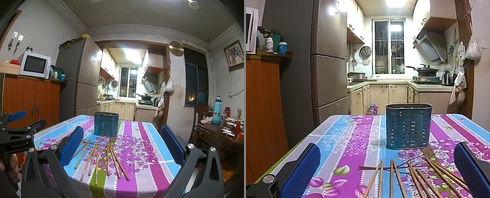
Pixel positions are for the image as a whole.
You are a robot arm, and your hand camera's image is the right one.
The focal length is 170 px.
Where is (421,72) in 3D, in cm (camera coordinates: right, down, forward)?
(83.2, -42.1, 251.7)

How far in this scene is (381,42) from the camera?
12.477 feet

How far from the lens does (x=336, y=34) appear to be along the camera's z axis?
1.275 m

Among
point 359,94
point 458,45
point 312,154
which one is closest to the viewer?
point 312,154

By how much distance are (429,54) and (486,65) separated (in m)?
1.398

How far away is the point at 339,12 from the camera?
1282 millimetres

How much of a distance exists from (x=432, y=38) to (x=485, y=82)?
3.785 feet

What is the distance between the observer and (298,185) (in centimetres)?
8.3

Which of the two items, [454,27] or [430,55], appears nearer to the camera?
[454,27]

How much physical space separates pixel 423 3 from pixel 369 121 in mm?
2043

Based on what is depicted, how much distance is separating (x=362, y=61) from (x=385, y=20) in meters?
1.128

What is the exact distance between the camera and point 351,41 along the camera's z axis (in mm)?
3459

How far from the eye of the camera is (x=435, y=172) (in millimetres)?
373

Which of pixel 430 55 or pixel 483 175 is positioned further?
pixel 430 55

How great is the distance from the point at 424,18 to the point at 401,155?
2.109 meters

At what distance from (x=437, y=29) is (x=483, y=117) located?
1.492 m

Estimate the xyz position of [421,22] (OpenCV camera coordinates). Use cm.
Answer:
(78.8, -115.7, 222.6)

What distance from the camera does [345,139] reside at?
0.623m

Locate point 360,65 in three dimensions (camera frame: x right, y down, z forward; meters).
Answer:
(-0.188, -0.778, 3.823)

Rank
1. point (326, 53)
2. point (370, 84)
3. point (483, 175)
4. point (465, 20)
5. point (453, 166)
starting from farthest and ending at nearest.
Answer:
1. point (370, 84)
2. point (465, 20)
3. point (326, 53)
4. point (453, 166)
5. point (483, 175)

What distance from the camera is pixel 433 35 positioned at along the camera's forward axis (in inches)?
90.72

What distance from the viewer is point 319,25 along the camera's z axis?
3.366ft

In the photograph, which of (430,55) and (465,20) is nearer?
(465,20)
